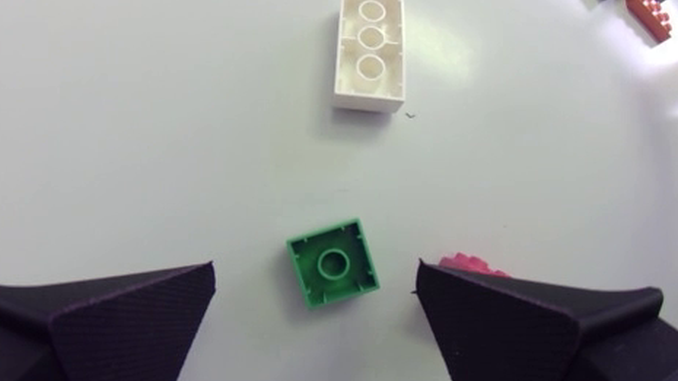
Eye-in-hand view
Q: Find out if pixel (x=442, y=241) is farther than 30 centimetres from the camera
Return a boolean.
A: False
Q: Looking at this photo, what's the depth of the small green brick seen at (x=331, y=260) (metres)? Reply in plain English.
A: The small green brick seen at (x=331, y=260) is at a depth of 0.136 metres.
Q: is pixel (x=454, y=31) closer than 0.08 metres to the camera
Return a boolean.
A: False
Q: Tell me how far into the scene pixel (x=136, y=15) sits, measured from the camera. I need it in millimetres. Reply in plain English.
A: The distance between the lens and pixel (x=136, y=15) is 158 millimetres.
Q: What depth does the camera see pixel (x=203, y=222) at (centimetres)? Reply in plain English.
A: The camera sees pixel (x=203, y=222) at a depth of 15.3 centimetres.
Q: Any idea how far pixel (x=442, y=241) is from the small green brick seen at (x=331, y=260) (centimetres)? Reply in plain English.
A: The small green brick seen at (x=331, y=260) lies at a distance from pixel (x=442, y=241) of about 6.0 centimetres.
